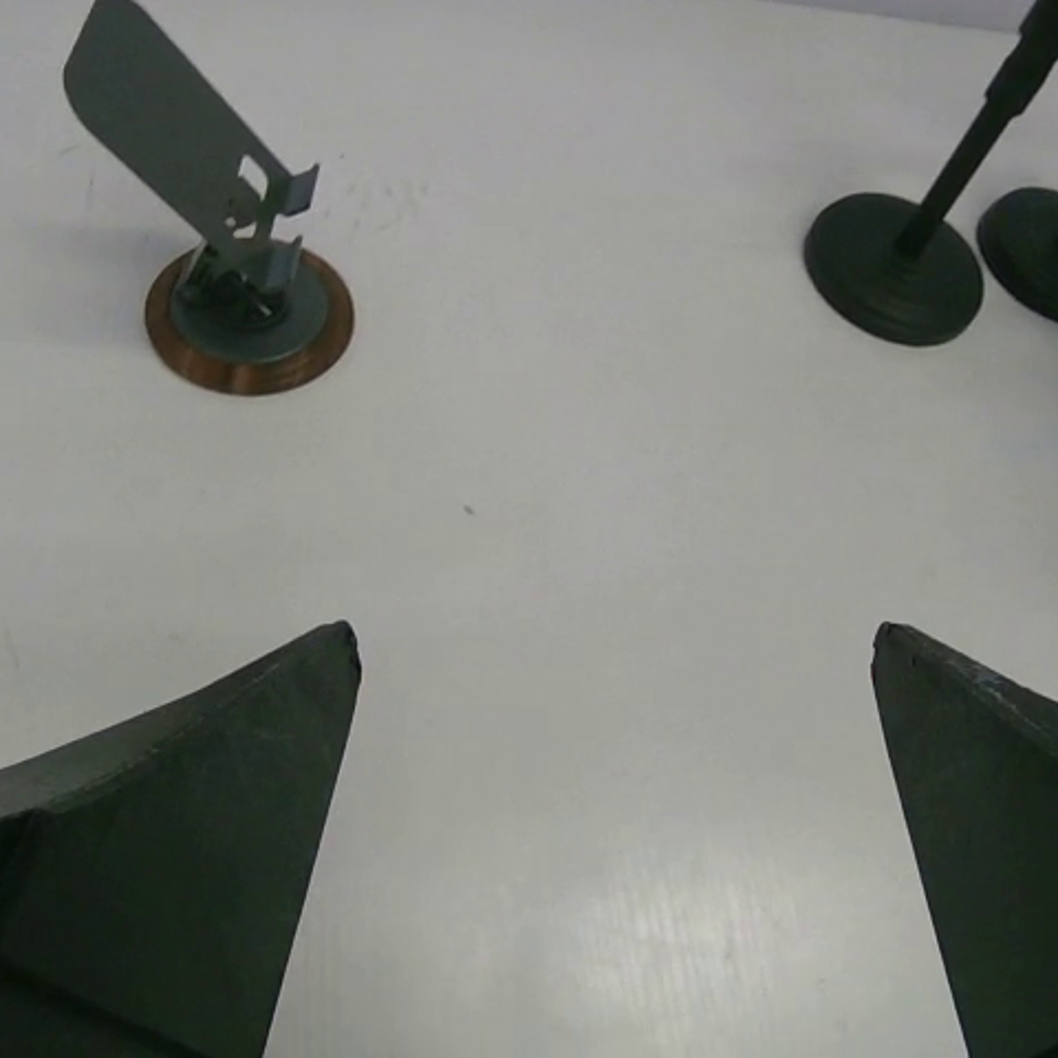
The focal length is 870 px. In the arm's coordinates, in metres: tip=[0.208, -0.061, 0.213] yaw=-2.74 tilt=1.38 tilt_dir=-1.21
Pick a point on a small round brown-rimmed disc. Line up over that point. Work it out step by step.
Small round brown-rimmed disc: at (250, 380)
Going straight down, the gripper lands at: (510, 841)
Gap right in the image ≈ -0.132 m
Gap up in the image ≈ 0.195 m
Image right, in the arm's axes = (cos(yaw), sin(yaw)) = (cos(-2.74), sin(-2.74)) = (-0.920, -0.391)
Image up, in the arm's axes = (-sin(yaw), cos(yaw)) = (0.391, -0.920)
Move = gap right · image right + gap up · image up = -0.132 · (-0.920, -0.391) + 0.195 · (0.391, -0.920) = (0.198, -0.128) m
Goal = tip + move = (0.208, -0.061) + (0.198, -0.128) = (0.406, -0.189) m
Length of the move = √(0.198² + (-0.128)²) = 0.236 m
Lined up before the move (within 0.02 m)? 0.236 ≥ 0.02, so no
